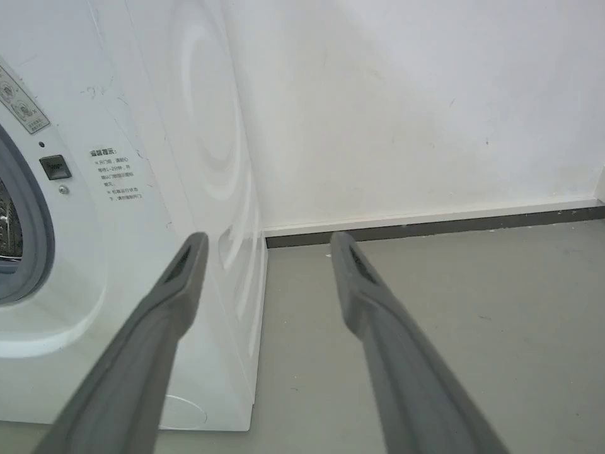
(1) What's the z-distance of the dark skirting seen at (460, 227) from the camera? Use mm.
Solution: 891mm
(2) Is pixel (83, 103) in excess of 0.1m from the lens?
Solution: yes
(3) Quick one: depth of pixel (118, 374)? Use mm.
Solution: 58mm
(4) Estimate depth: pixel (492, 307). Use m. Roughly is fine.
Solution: 0.69m
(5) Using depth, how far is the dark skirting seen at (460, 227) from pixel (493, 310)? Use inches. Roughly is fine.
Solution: 11in
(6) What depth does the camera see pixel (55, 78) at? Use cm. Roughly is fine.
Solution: 20cm
